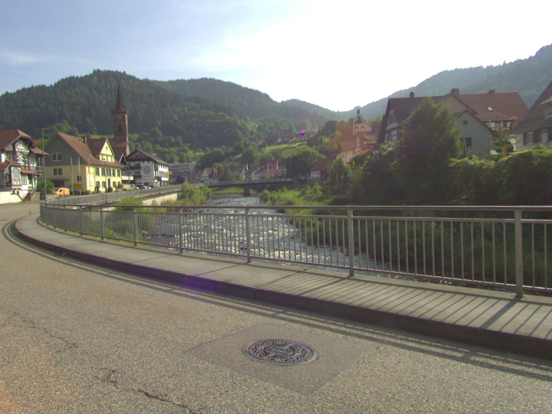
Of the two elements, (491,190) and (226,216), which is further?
(491,190)

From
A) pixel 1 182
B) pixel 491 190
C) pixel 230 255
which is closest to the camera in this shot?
pixel 230 255

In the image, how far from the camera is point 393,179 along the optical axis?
4989 centimetres

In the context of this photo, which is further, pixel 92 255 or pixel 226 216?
pixel 92 255

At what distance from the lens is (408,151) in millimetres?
42627

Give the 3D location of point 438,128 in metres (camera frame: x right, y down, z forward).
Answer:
(15.91, -7.59, 41.94)

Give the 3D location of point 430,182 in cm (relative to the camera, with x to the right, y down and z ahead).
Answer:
(1489, -236, 4161)

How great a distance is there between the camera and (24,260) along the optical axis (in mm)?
10532

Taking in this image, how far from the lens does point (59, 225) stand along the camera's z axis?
57.8 ft

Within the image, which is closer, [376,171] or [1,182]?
[376,171]

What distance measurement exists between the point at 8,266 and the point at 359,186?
5263 cm

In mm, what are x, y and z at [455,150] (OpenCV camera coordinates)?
(16952, -5338, 40962)

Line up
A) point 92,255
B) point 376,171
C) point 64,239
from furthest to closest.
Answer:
1. point 376,171
2. point 64,239
3. point 92,255

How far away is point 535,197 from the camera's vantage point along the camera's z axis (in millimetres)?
34655

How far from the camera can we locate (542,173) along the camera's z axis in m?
33.6

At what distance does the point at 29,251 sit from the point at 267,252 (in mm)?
9428

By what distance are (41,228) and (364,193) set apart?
43931mm

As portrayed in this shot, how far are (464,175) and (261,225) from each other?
35050 mm

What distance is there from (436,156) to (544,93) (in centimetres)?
2114

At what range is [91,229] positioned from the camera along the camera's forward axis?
46.7 feet

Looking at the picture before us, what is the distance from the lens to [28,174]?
195 ft

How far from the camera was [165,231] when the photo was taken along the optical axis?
10570 mm

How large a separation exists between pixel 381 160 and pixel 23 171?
52538 millimetres
